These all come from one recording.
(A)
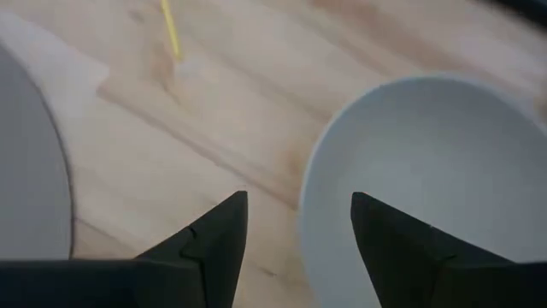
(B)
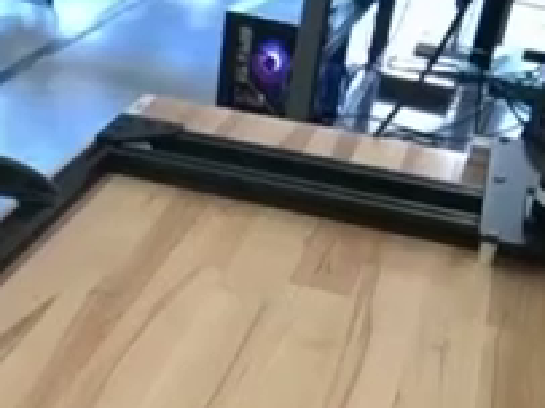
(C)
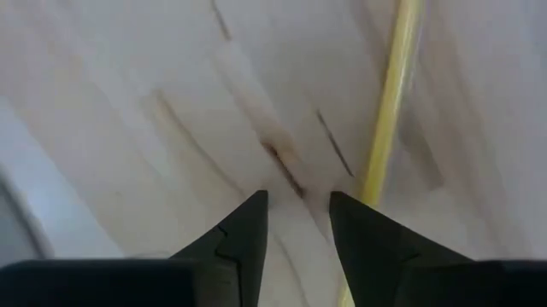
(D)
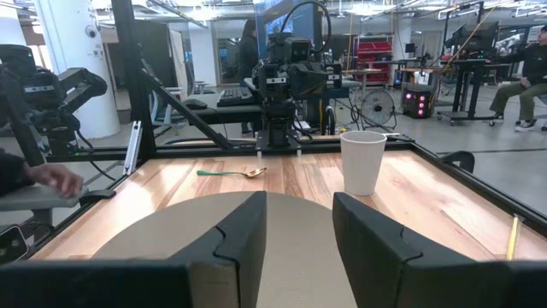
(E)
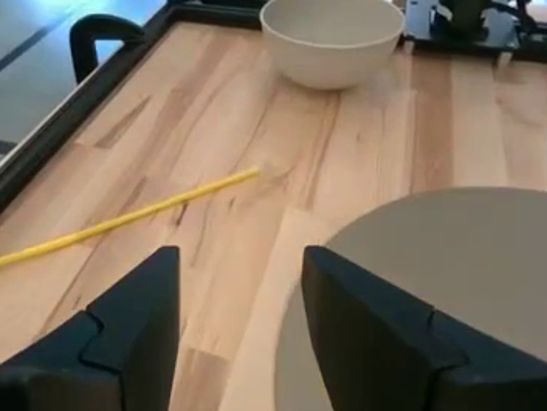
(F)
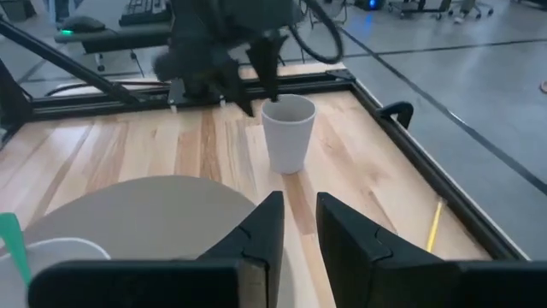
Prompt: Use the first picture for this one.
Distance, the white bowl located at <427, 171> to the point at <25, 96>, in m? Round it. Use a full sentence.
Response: The vector from the white bowl located at <427, 171> to the point at <25, 96> has a length of 0.30 m.

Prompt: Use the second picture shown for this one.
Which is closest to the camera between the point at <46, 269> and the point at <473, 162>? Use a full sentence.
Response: Measured from the camera, the closer of the point at <46, 269> and the point at <473, 162> is the point at <46, 269>.

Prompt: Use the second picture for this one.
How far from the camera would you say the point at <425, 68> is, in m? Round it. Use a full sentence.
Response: Looking through the camera, the point at <425, 68> is about 2.93 m away.

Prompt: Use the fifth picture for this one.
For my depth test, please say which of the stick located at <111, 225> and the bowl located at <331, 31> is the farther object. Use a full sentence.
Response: Of the pair the stick located at <111, 225> and the bowl located at <331, 31>, the one farther out is the bowl.

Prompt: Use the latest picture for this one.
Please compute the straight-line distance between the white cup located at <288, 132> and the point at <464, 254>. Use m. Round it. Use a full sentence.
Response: In the real scene, the white cup located at <288, 132> and the point at <464, 254> are separated by 0.27 m, point to point.

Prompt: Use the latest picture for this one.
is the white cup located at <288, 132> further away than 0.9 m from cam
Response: No.

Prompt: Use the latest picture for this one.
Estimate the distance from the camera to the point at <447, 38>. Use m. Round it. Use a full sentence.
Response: The z-distance from the camera to the point at <447, 38> is 3.50 m.

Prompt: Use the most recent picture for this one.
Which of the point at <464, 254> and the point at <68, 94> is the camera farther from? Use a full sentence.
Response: Measured from the camera, the farther of the point at <464, 254> and the point at <68, 94> is the point at <68, 94>.

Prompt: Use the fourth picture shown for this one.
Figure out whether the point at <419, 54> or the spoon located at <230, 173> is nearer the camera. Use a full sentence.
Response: Of the point at <419, 54> and the spoon located at <230, 173>, the one nearer the lens is the spoon located at <230, 173>.

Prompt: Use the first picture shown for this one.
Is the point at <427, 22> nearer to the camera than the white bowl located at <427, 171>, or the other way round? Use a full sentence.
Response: Of the two, the white bowl located at <427, 171> and the point at <427, 22>, the one nearest the camera is the white bowl located at <427, 171>.

